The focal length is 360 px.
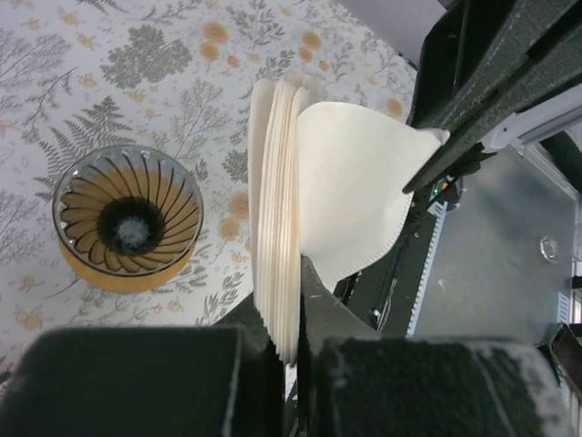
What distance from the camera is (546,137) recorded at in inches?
32.75

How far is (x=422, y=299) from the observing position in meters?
0.587

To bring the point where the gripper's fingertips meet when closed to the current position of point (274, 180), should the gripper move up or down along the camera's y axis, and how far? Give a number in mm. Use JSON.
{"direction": "up", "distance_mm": 29}

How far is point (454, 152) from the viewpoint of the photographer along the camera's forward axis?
0.424 feet

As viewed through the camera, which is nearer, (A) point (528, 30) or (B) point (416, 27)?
(A) point (528, 30)

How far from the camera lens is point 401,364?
0.031 metres

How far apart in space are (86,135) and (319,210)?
1.364ft

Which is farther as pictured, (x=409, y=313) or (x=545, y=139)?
(x=545, y=139)

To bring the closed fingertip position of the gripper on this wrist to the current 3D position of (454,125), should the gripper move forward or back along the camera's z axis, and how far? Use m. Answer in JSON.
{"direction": "back", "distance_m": 0.023}

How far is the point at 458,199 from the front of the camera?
68.8 centimetres

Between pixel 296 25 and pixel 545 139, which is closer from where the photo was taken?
pixel 296 25

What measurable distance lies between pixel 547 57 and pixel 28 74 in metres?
0.526

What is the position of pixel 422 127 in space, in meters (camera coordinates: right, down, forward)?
(0.047, -0.034, 0.132)

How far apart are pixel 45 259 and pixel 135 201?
0.143m

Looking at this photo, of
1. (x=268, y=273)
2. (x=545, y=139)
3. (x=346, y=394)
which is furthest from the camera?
(x=545, y=139)

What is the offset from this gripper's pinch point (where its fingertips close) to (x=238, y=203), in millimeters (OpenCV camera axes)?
(-78, -42, 348)

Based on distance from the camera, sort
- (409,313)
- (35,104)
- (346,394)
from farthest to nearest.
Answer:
(409,313) → (35,104) → (346,394)

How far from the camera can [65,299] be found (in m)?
0.379

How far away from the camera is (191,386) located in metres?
0.030

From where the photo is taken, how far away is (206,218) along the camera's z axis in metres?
0.472

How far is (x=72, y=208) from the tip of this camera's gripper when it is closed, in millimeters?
211

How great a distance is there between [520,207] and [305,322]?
861 mm

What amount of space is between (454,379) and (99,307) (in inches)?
17.17

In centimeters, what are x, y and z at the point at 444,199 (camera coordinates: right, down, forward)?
(28.3, -3.8, 68.0)

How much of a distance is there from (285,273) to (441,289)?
592mm

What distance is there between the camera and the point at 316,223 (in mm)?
136

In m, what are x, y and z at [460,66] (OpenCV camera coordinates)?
(0.059, -0.055, 0.127)
